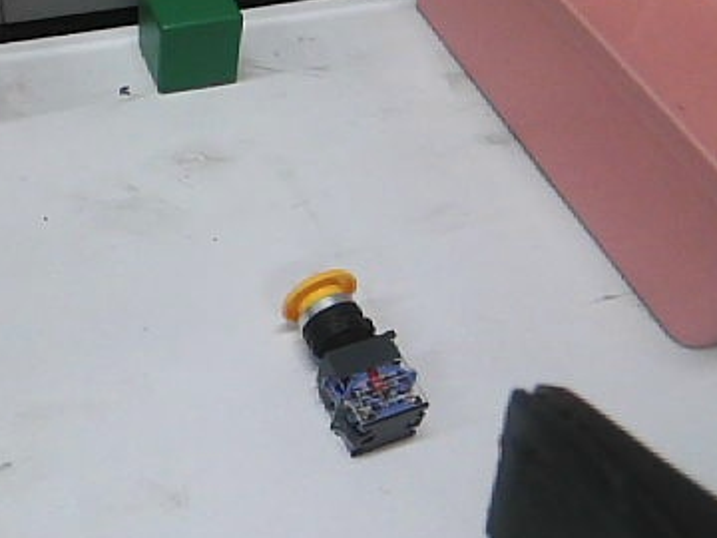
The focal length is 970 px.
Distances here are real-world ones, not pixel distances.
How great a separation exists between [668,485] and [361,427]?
0.32m

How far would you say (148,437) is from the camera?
41.5 centimetres

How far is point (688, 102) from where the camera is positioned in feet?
2.04

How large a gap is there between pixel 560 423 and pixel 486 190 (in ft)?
1.48

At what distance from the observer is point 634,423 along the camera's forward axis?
46.6 centimetres

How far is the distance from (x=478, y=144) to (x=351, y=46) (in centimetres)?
10.7

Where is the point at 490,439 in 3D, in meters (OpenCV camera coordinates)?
(0.058, 0.075, 0.447)

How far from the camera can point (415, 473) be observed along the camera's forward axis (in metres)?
0.43

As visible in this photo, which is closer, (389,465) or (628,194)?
(389,465)

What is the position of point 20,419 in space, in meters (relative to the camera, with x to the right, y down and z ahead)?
(-0.144, 0.064, 0.409)

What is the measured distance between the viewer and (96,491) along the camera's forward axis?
0.40 m

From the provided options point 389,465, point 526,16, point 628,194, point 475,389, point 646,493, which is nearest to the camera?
point 646,493

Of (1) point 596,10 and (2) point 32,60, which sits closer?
(2) point 32,60

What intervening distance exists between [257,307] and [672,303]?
199mm

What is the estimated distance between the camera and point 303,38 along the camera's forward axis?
0.61 metres

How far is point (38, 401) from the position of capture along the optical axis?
0.42 m

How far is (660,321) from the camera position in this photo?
0.50 meters

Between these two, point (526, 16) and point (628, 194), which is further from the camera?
point (526, 16)

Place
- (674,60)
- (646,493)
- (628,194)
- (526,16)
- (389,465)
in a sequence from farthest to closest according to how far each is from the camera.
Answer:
(674,60), (526,16), (628,194), (389,465), (646,493)

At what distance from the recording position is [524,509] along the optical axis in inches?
4.34

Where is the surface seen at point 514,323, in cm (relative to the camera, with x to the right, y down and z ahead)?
(7.6, 2.6, 49.1)

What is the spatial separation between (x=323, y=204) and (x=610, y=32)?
256 millimetres

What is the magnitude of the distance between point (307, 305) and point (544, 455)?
13.44 inches
